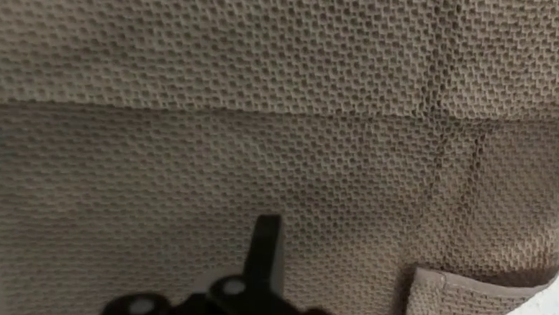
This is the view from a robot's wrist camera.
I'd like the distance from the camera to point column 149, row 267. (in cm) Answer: roughly 28.8 centimeters
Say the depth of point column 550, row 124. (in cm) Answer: roughly 29.8 centimeters
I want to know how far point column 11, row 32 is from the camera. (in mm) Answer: roughly 230 millimeters
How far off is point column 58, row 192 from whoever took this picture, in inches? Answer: roughly 10.3 inches
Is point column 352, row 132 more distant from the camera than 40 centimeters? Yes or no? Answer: no
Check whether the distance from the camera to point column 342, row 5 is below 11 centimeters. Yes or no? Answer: no
